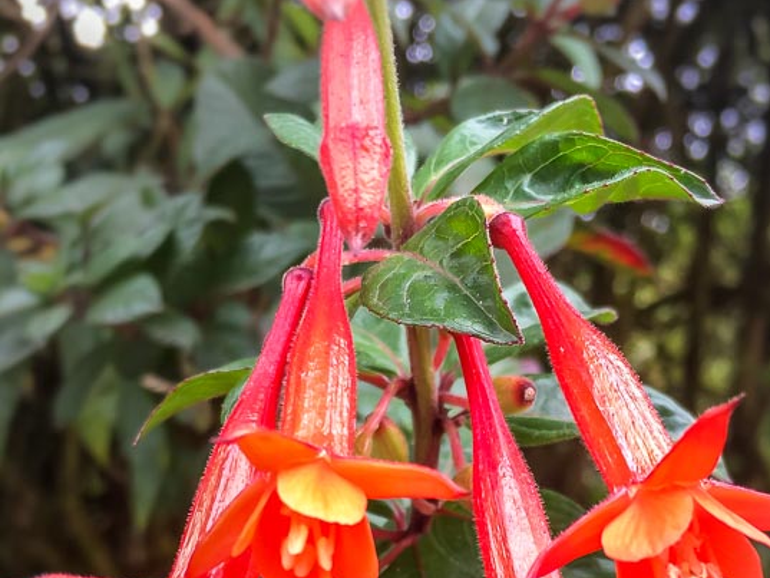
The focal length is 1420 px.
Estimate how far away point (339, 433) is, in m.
0.155
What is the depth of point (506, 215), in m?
0.167
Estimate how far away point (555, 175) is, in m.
0.168
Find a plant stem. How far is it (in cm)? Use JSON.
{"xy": [402, 210], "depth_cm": 17.8}
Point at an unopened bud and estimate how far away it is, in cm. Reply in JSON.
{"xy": [354, 125], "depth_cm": 15.7}
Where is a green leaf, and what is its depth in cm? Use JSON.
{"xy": [590, 177], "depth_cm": 16.3}
